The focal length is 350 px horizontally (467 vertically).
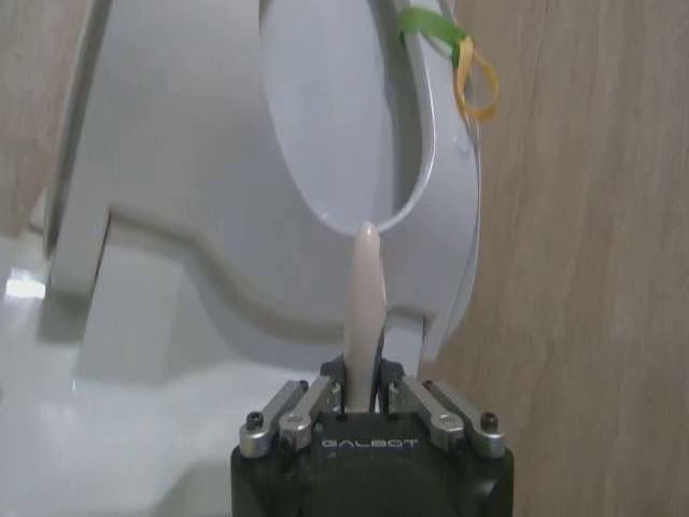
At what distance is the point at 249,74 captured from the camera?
254mm

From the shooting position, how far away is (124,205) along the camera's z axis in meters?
0.23

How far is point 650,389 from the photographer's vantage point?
1.573ft

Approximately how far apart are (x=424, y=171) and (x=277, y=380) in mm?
218

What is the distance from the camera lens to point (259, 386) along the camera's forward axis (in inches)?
12.17

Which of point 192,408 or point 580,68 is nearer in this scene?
point 192,408

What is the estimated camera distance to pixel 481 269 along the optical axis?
2.301 ft

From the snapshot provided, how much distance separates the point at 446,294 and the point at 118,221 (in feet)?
1.04

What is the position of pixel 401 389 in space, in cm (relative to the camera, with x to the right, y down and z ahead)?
(2.4, 4.2, 15.8)

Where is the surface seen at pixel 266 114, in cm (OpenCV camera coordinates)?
(-6.2, -8.5, 26.1)

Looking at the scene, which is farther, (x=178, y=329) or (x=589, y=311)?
(x=589, y=311)

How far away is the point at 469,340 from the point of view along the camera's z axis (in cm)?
69.8

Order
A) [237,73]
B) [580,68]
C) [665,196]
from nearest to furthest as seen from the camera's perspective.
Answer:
1. [237,73]
2. [665,196]
3. [580,68]

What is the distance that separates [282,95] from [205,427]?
245mm

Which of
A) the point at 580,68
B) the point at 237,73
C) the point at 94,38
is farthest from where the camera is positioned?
the point at 580,68

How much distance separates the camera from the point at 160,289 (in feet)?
0.85

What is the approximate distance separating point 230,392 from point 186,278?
0.257 ft

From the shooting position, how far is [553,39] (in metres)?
0.68

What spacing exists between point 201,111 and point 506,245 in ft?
1.97

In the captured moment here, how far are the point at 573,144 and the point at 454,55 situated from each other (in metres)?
0.33

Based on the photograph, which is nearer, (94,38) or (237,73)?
(94,38)

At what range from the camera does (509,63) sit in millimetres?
745

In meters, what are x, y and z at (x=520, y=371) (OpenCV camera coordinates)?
(0.303, 0.140, 0.612)
